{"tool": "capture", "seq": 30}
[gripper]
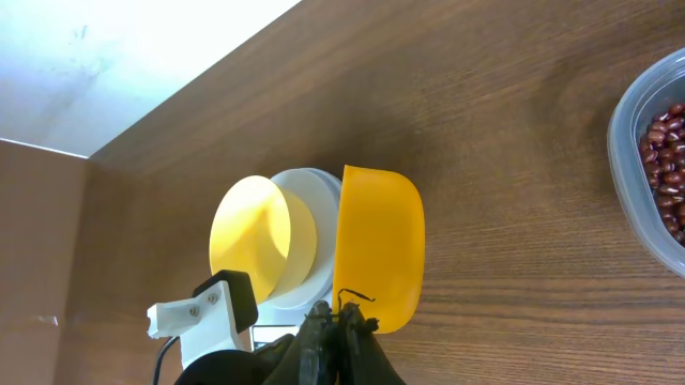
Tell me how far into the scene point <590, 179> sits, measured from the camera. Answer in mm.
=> 235
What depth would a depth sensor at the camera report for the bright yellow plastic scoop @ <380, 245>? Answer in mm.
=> 108
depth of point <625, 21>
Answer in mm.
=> 240
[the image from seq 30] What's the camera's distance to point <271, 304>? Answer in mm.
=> 349
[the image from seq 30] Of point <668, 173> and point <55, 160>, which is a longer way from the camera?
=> point <55, 160>
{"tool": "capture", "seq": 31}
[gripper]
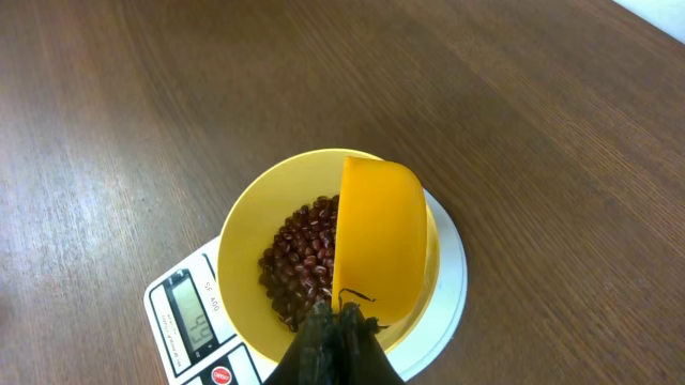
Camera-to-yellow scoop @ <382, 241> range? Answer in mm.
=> 107
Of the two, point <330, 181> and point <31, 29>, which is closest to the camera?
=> point <330, 181>
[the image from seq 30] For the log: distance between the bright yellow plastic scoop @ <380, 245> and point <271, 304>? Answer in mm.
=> 272
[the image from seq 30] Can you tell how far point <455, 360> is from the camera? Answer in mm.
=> 266
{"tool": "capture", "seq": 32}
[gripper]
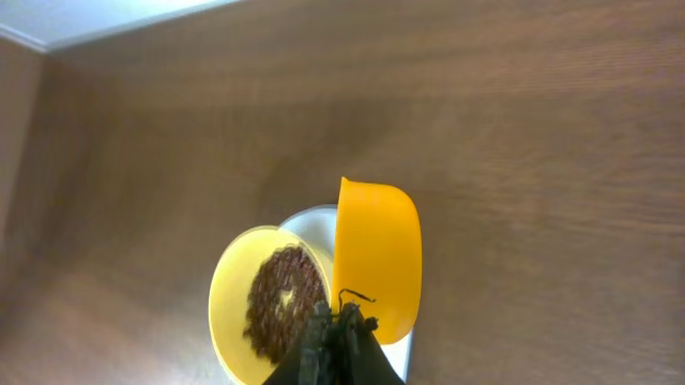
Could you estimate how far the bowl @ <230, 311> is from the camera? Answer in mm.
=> 292
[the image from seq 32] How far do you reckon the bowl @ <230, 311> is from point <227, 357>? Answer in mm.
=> 36
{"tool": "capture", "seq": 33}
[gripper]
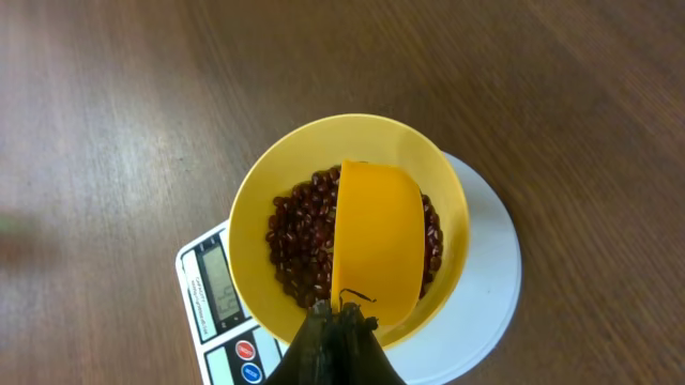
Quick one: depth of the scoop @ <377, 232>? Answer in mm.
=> 110
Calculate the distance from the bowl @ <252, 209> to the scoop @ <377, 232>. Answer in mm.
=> 104
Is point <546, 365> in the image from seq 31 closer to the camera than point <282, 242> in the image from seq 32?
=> Yep.
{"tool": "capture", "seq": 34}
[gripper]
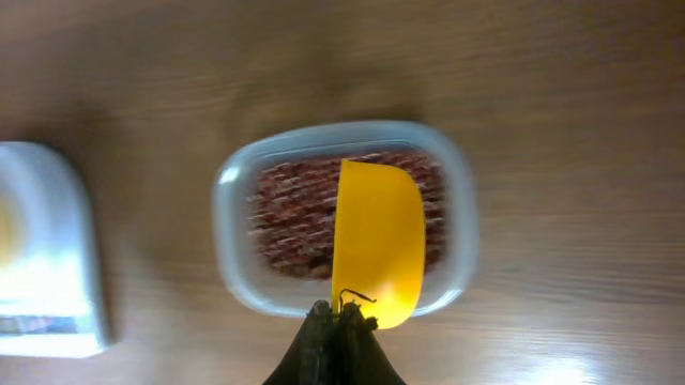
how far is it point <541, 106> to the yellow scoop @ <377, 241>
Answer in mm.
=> 205
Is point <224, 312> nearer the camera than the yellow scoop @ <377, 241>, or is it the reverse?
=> yellow scoop @ <377, 241>
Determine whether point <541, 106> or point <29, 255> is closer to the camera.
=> point <541, 106>
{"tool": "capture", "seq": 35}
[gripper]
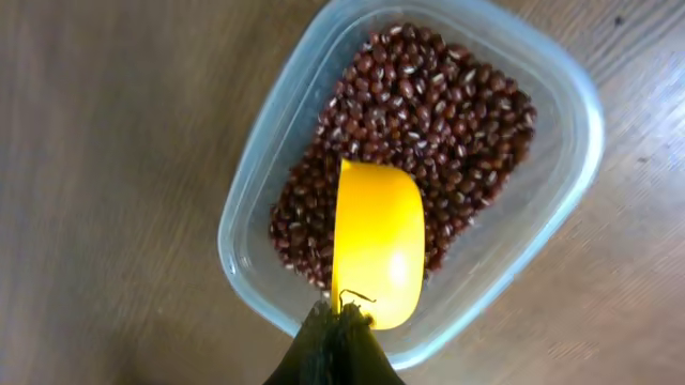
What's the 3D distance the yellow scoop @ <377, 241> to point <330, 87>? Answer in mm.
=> 79
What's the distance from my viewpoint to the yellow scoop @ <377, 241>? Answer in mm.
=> 108
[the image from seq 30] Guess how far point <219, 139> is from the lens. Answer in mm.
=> 538
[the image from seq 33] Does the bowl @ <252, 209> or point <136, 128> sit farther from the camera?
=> point <136, 128>
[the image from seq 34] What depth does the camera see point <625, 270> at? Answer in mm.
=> 239
